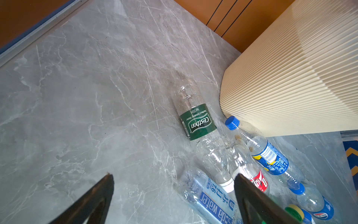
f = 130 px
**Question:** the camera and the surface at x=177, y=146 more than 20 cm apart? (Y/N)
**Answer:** Y

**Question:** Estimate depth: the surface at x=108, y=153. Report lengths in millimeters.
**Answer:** roughly 225 mm

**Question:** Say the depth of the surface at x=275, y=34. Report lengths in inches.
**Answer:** roughly 10.4 in

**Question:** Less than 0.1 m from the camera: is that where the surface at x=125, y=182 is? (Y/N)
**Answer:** N

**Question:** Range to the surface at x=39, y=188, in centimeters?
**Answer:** roughly 18.0 cm

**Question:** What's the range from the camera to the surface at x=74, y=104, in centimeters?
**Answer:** roughly 22.9 cm

